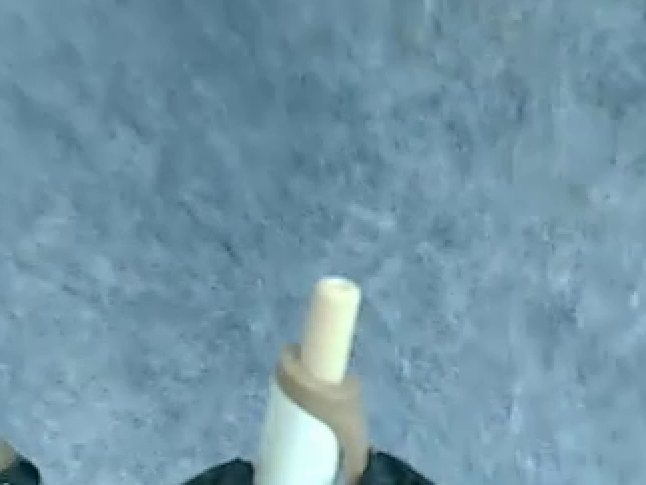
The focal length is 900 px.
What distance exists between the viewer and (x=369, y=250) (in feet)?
0.729

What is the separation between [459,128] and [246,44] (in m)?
0.054

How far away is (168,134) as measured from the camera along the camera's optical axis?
221 mm

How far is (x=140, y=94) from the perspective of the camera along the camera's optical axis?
0.220 metres

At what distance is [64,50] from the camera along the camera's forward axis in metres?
0.219

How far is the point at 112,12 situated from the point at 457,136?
85 mm

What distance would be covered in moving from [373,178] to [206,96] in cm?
4.4

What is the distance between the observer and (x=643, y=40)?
20.7cm

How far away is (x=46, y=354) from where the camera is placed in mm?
235

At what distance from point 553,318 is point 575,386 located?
1.9cm

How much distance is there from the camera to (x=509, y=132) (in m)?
0.214

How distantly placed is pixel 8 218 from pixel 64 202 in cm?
1.5

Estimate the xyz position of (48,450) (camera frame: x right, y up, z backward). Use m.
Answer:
(-0.073, -0.056, -0.240)

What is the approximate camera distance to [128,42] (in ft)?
0.713

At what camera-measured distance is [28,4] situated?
0.713ft

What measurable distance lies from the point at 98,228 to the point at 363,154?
69 millimetres

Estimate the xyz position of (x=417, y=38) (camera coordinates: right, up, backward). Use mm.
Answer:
(22, 47, -211)

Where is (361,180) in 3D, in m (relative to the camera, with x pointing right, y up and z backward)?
(0.009, 0.015, -0.219)
